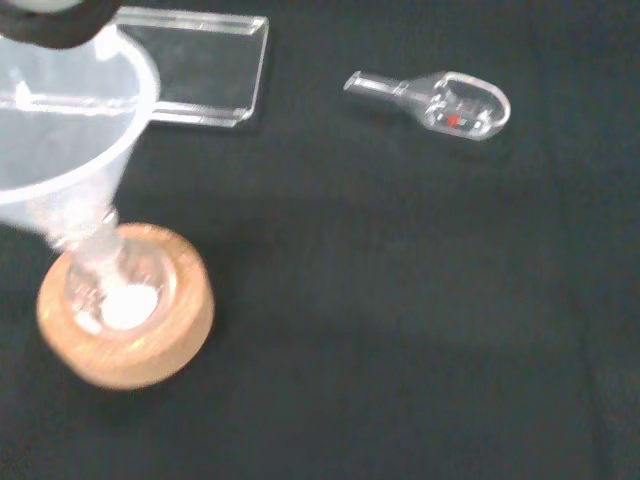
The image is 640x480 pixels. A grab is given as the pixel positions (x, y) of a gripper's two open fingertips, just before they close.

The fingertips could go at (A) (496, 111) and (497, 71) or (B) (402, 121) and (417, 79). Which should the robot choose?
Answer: B

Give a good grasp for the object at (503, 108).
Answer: [[432, 137], [456, 71]]

